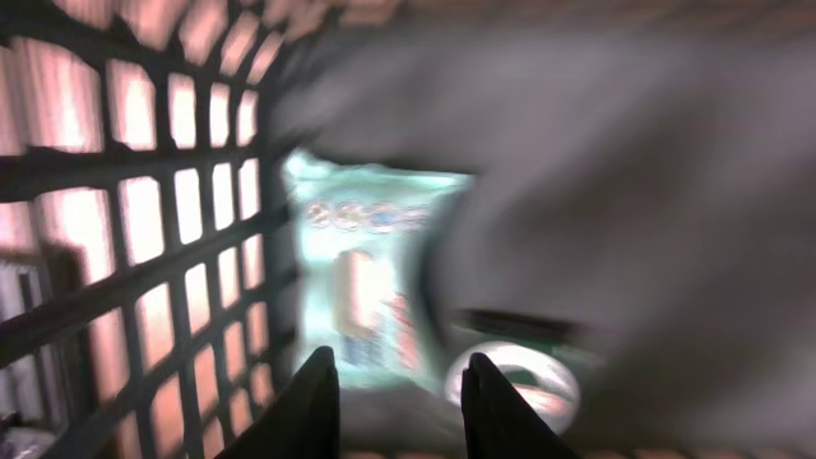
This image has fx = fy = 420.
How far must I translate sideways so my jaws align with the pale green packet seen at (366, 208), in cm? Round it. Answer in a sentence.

Centering the tool tip on the pale green packet seen at (366, 208) calls for a sideways translation of 2 centimeters left.

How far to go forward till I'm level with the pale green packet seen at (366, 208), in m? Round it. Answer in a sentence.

Along the gripper's pointing direction, the pale green packet seen at (366, 208) lies ahead of the fingertips by 0.10 meters.

